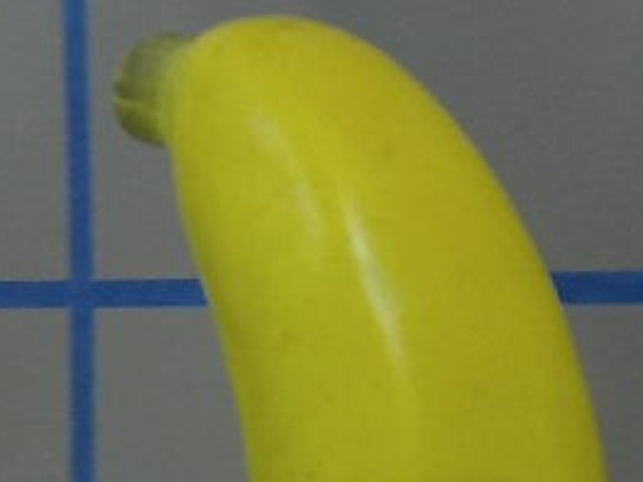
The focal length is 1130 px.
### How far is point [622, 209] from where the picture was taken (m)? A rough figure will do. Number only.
0.34

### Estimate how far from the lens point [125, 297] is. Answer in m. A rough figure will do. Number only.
0.40

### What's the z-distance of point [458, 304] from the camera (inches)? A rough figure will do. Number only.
4

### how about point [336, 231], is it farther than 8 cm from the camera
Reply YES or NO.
YES

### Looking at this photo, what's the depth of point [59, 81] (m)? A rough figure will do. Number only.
0.42

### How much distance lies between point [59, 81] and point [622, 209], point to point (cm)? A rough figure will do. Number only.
21

